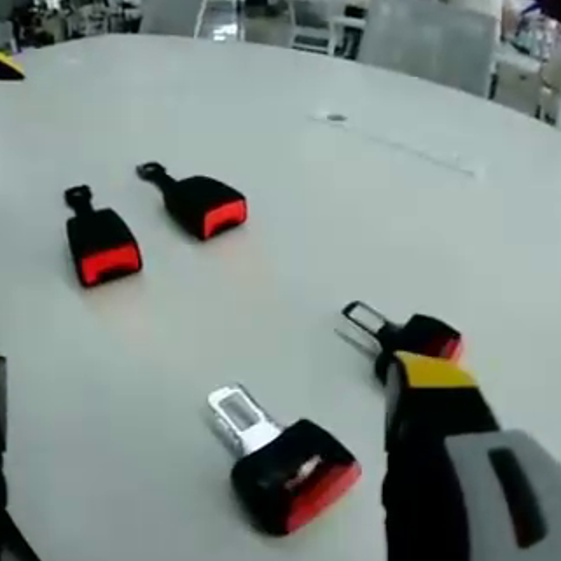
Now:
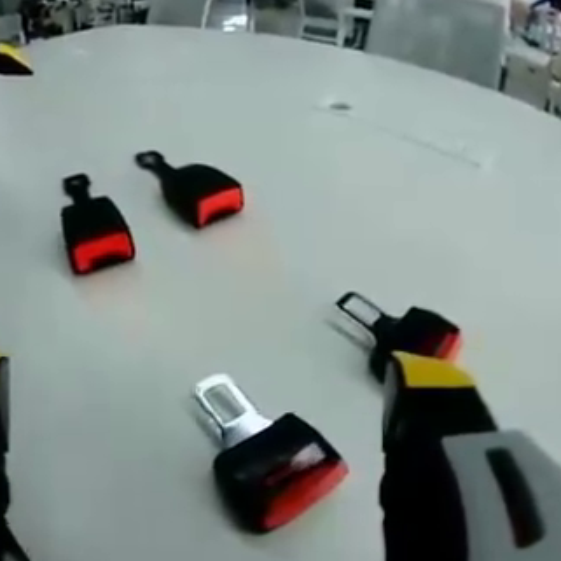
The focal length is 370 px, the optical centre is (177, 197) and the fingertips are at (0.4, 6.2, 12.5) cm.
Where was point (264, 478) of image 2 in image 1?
[283, 483]
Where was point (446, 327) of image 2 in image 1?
[448, 333]
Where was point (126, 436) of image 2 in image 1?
[141, 446]
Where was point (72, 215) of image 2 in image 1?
[77, 227]
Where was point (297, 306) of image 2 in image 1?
[303, 316]
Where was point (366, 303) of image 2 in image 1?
[370, 311]
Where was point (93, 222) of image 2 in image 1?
[99, 234]
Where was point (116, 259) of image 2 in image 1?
[123, 271]
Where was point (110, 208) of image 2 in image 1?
[116, 220]
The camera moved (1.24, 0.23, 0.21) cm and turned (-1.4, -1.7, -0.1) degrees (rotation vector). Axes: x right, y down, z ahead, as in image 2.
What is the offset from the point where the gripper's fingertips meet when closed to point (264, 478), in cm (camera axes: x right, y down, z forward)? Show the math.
Same point in image 1: (283, 483)
Lens distortion: too large to triangulate
Depth ~ 11.5 cm
Right of the camera ~ 3.5 cm
Down from the camera ~ 11.5 cm
From the fingertips = (right, down, depth) - fingertips = (3.5, 11.5, 11.5) - (0.4, 6.2, 12.5) = (3.1, 5.3, -1.0) cm
Between the fingers? no
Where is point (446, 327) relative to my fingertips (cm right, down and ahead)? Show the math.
Same point in image 1: (448, 333)
Lens distortion: too large to triangulate
Depth ~ 16.0 cm
Right of the camera ~ 15.4 cm
Down from the camera ~ 7.5 cm
From the fingertips = (right, down, depth) - fingertips = (15.4, 7.5, 16.0) - (0.4, 6.2, 12.5) = (15.0, 1.3, 3.5) cm
Between the fingers? no
